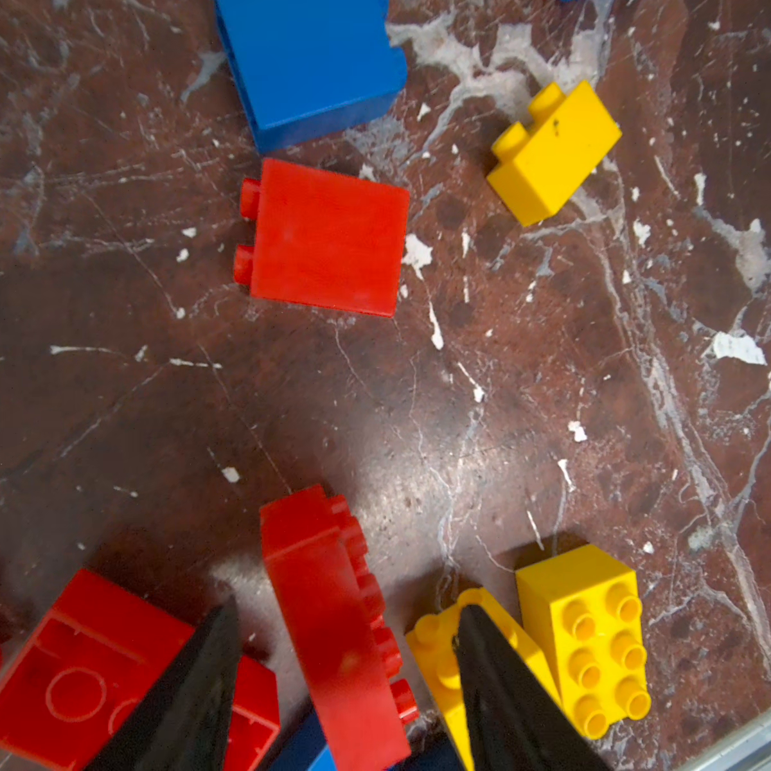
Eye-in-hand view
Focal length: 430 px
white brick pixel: Not in this picture
